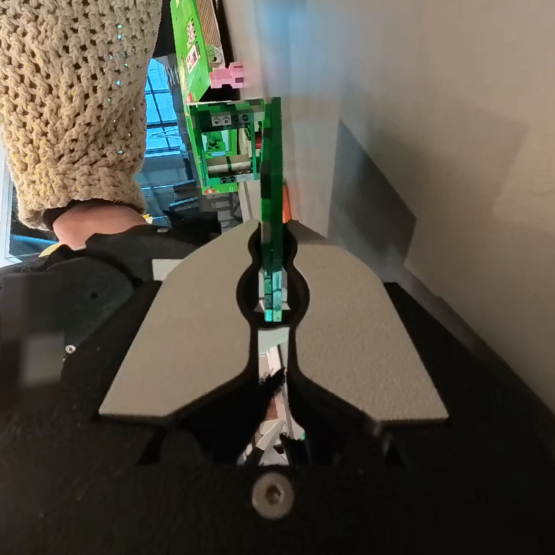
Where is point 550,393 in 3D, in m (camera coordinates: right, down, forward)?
(0.051, 0.021, 0.070)

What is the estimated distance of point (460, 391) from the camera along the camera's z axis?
2.80 inches

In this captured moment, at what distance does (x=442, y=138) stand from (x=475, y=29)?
0.075 feet

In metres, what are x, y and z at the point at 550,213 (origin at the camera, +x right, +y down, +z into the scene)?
(0.047, -0.011, 0.062)

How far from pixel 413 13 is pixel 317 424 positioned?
0.332 feet

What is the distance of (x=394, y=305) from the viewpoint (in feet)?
0.296

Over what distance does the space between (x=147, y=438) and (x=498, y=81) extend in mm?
92

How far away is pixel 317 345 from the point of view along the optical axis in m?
0.079

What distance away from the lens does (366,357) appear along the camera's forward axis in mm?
77

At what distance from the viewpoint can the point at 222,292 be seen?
92 millimetres

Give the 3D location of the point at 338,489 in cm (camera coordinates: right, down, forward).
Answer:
(0.8, 3.0, 5.3)

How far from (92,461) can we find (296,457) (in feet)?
0.848

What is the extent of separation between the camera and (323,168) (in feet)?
0.578

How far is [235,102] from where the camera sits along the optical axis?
0.300 meters

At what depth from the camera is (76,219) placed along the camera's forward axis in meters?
0.217

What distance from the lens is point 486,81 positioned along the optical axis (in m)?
0.069
